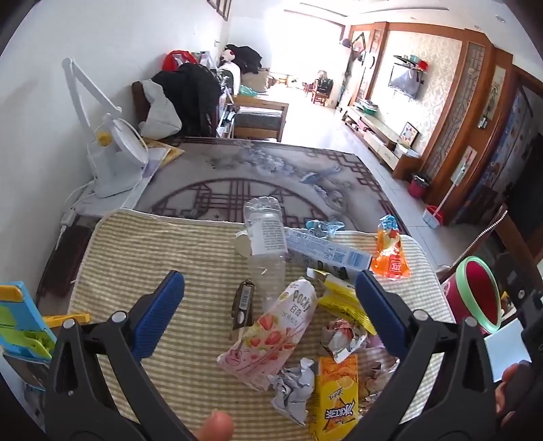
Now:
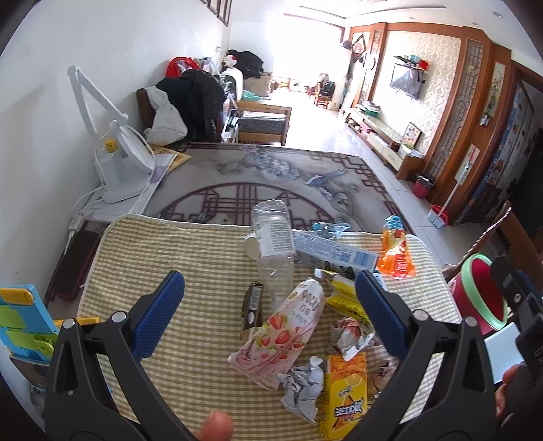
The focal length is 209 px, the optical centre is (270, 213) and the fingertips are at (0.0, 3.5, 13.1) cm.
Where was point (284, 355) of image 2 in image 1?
[275, 356]
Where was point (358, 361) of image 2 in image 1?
[350, 363]
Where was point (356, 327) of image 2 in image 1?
[348, 329]
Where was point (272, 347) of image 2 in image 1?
[262, 348]
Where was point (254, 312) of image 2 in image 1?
[244, 312]
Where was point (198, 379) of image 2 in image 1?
[188, 379]
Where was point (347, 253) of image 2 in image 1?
[341, 253]
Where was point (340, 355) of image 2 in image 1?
[331, 357]
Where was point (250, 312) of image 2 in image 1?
[240, 312]
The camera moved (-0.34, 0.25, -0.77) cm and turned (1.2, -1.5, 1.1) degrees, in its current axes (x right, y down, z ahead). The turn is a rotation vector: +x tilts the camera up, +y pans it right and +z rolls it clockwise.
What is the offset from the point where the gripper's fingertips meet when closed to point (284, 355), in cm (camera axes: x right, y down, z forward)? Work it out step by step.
In image 1: (275, 356)
Lens distortion: too large to triangulate
Estimated depth: about 22.6 cm
Right of the camera: about 1.9 cm
Down from the camera: about 18.6 cm
From the fingertips = (right, down, depth) - fingertips = (1.9, 18.6, 22.6) - (0.0, 3.5, 13.1) = (1.9, 15.1, 9.5) cm
If I closed now, would that point be between the fingertips? no
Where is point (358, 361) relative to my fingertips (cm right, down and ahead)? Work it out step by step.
In image 1: (350, 363)
Lens distortion: too large to triangulate
Estimated depth: about 21.1 cm
Right of the camera: about 12.0 cm
Down from the camera: about 20.1 cm
From the fingertips = (right, down, depth) - fingertips = (12.0, 20.1, 21.1) - (0.0, 3.5, 13.1) = (12.0, 16.6, 8.0) cm
If I closed now, would that point be between the fingertips? no
